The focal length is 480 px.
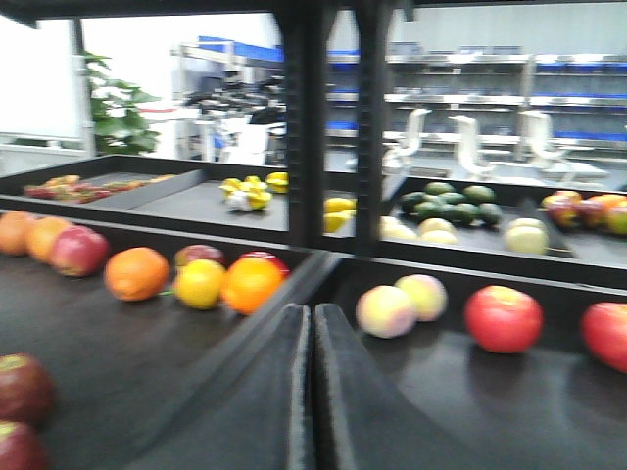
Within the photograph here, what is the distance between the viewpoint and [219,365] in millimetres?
529

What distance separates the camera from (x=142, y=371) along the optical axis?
63.2 centimetres

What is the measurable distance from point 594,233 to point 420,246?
0.620 m

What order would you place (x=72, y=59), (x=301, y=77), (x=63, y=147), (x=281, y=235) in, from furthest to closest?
(x=63, y=147) → (x=72, y=59) → (x=281, y=235) → (x=301, y=77)

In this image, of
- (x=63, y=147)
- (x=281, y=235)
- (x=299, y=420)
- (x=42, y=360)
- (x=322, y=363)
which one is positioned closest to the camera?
(x=299, y=420)

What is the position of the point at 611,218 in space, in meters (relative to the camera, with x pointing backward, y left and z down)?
(-1.235, -0.759, -0.002)

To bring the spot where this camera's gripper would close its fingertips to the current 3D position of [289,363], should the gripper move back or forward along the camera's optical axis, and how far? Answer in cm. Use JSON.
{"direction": "back", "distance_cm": 3.3}

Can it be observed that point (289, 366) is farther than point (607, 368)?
No

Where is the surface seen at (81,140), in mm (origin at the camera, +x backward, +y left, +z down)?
(-1877, 876, -303)

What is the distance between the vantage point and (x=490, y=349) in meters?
0.677

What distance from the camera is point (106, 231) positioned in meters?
1.027

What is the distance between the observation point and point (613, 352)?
629mm

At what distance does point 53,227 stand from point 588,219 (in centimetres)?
127.2

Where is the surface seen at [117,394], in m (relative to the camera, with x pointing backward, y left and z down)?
(-0.586, 0.231, 0.209)

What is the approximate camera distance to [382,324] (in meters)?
0.690

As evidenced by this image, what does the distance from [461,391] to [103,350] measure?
0.482 m

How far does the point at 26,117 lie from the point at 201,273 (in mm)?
1581

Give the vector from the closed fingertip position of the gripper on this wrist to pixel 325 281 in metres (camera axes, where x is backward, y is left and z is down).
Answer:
(-0.655, -0.023, 0.069)

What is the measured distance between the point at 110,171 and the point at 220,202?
2.170ft

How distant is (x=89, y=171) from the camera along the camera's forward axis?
1828mm

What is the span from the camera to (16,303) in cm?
82.0

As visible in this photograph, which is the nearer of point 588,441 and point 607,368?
point 588,441

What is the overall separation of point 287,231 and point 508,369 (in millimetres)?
449

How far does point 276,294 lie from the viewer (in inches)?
27.95

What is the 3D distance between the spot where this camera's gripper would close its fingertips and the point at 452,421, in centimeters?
50.0

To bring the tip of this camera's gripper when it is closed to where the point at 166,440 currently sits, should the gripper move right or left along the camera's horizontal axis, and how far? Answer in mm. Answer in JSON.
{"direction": "left", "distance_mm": 124}

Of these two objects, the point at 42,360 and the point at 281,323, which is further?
the point at 42,360
